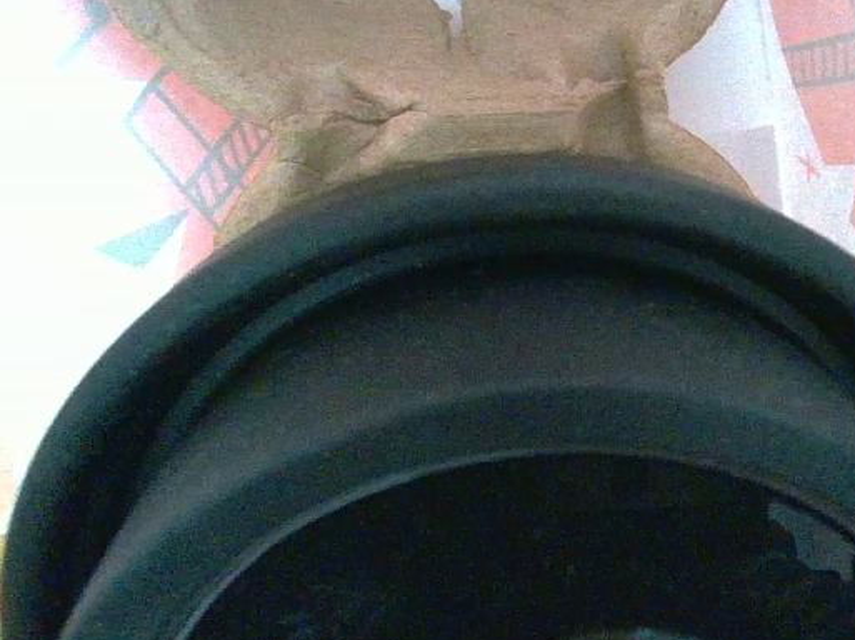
Query: What move in the plane perpendicular to the gripper's axis makes the tool tip face the takeout coffee at <519, 415> head-on?
Result: 0.2cm to the left / 2.9cm up
Query: Can you tell how far the takeout coffee at <519, 415> is from the camera?
Result: Roughly 6.7cm
